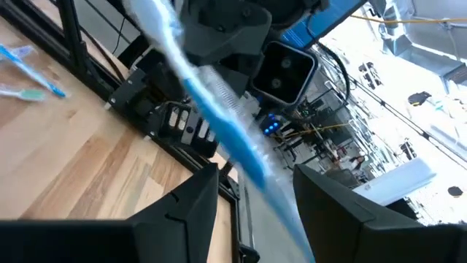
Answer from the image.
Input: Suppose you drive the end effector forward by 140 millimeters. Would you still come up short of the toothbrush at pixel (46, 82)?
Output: yes
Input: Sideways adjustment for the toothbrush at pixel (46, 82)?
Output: 328 millimeters to the left
